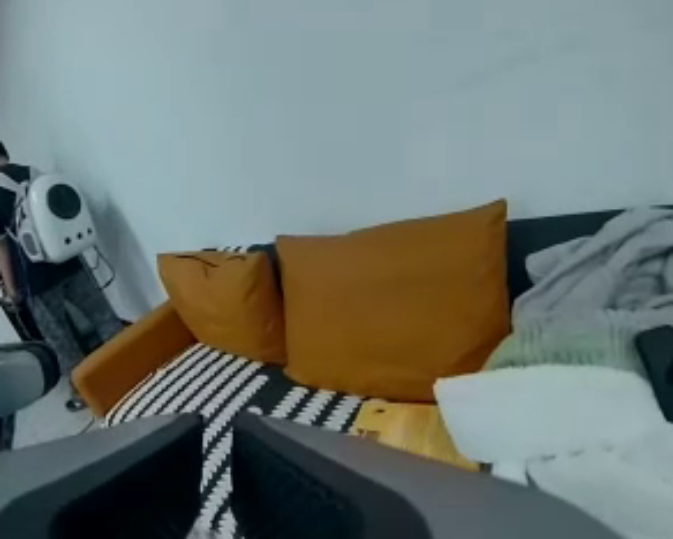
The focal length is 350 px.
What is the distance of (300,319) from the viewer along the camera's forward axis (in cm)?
82.2

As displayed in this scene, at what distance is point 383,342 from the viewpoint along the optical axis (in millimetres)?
713

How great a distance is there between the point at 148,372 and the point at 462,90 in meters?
1.184

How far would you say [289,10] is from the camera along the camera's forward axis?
678 millimetres

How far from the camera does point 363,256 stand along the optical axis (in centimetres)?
72.7

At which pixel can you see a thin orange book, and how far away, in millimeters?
[422,434], 620 millimeters

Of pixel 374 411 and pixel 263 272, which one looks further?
pixel 263 272

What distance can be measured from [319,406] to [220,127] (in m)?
0.816

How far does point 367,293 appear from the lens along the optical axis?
2.363ft

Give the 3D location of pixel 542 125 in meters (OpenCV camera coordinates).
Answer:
(0.386, -0.248, 0.602)

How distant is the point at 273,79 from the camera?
2.601 feet

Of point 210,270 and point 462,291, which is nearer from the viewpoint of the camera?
point 462,291

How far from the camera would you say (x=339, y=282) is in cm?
75.2

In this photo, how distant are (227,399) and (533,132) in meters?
0.910

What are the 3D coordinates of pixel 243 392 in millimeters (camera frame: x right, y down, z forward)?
(-233, 330, 878)

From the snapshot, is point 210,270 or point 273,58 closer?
point 273,58

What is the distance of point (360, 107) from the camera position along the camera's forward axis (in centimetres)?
73.8

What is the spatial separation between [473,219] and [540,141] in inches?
7.65
